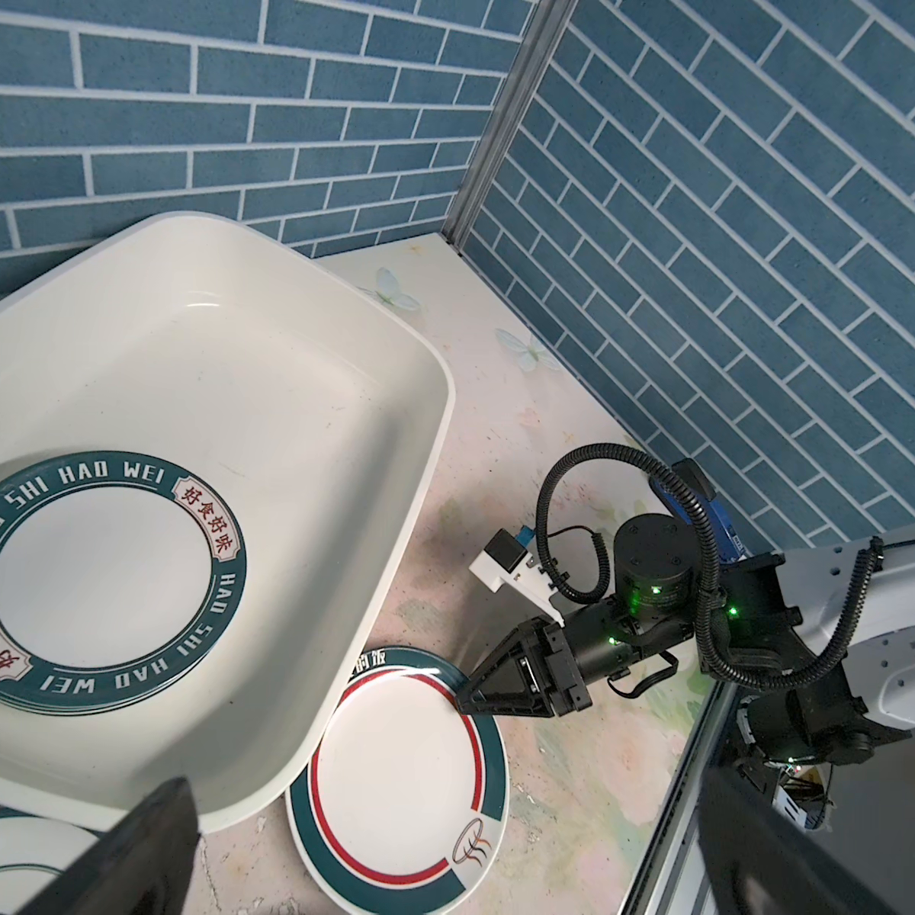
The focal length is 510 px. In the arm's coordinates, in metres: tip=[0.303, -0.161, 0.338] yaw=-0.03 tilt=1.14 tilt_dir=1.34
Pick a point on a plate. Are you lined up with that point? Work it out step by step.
Plate: pixel (91, 563)
Spot straight below the gripper: (238, 878)
Gap right in the image: about -0.142 m
Gap up in the image: about 0.172 m
Image right, in the arm's axes = (cos(yaw), sin(yaw)) = (cos(-0.03), sin(-0.03)) = (1.000, -0.030)
Image up, in the arm's axes = (-sin(yaw), cos(yaw)) = (0.030, 1.000)
Move = gap right * image right + gap up * image up = -0.142 * (1.000, -0.030) + 0.172 * (0.030, 1.000) = (-0.137, 0.176) m
Goal = tip + move = (0.303, -0.161) + (-0.137, 0.176) = (0.166, 0.015) m
Length of the move = sqrt((-0.137)^2 + 0.176^2) = 0.223 m
Lined up (within 0.02 m)? 0.223 >= 0.02, so no
